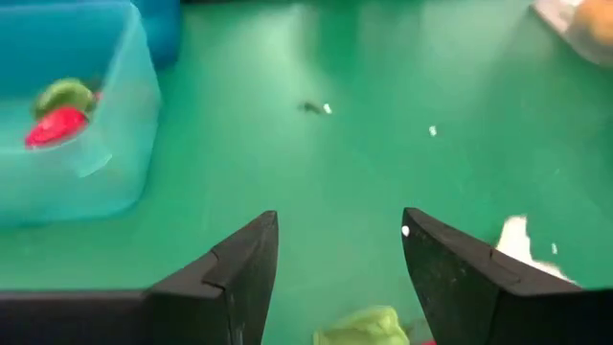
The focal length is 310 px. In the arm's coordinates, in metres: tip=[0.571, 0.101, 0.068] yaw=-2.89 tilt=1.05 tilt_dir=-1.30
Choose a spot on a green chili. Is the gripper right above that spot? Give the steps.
Green chili: at (359, 325)
Going straight down, the gripper lands at: (329, 289)
Gap right in the image: about 0.012 m
Gap up in the image: about -0.020 m
Image right, in the arm's axes = (cos(yaw), sin(yaw)) = (cos(-2.89), sin(-2.89)) = (-0.969, -0.249)
Image up, in the arm's axes = (-sin(yaw), cos(yaw)) = (0.249, -0.969)
Move = gap right * image right + gap up * image up = 0.012 * (-0.969, -0.249) + (-0.020) * (0.249, -0.969) = (-0.017, 0.016) m
Target = tip + move = (0.571, 0.101) + (-0.017, 0.016) = (0.554, 0.117) m
Length of the move = sqrt((-0.017)^2 + 0.016^2) = 0.023 m
Lined up (within 0.02 m)? 0.023 >= 0.02, so no
